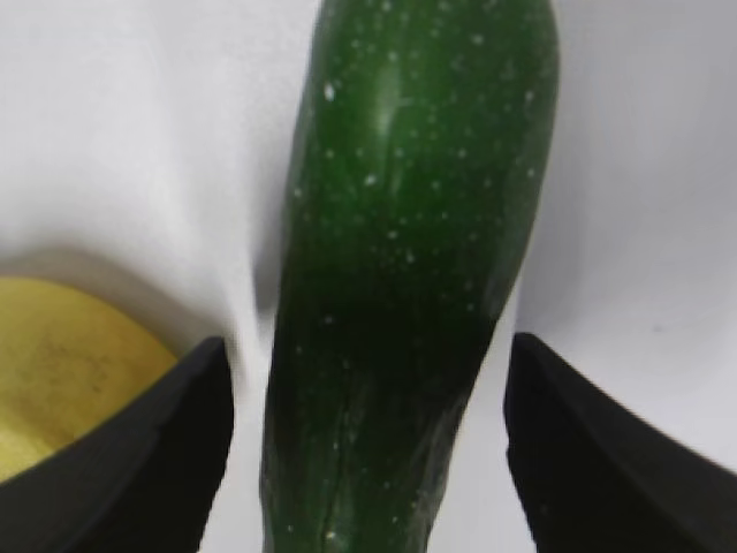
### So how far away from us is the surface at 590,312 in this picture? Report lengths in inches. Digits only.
5.2

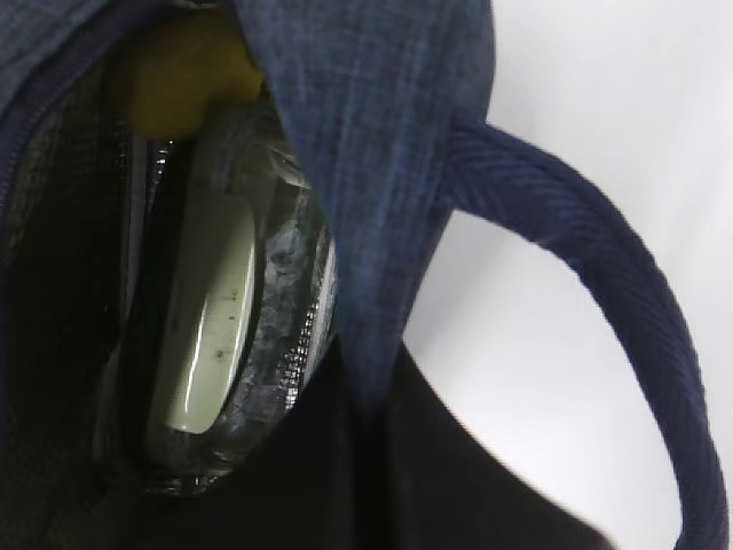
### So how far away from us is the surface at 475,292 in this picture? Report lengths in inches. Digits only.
11.8

